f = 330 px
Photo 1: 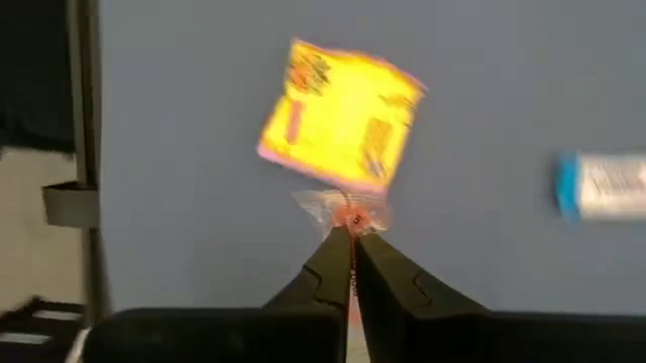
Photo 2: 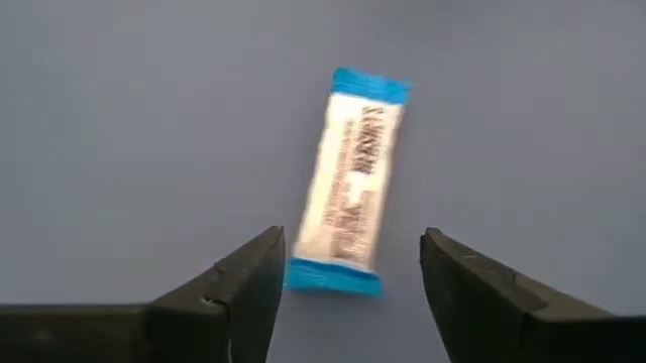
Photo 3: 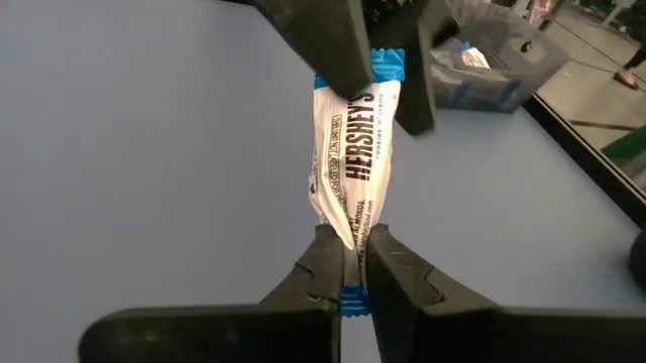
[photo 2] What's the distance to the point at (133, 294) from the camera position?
~121 mm
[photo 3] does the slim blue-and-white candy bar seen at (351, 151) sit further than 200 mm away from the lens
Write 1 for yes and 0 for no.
0
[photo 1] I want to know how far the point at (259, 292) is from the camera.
~211 mm
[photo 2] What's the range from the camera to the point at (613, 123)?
~155 mm
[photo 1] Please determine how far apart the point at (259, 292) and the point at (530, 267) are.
~175 mm
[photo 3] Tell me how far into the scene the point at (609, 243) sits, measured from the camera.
~292 mm
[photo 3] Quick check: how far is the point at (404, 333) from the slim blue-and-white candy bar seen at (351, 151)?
~54 mm
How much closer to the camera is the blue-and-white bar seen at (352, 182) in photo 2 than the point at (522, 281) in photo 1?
83 mm
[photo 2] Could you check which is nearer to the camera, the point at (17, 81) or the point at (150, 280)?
The point at (150, 280)
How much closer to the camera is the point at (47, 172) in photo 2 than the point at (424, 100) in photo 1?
52 mm
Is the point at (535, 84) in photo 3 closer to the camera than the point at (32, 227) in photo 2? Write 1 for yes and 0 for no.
0
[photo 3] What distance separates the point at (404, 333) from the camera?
~66 mm
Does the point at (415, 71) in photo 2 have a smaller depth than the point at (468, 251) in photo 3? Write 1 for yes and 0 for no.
1
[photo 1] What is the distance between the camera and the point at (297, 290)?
~63 mm
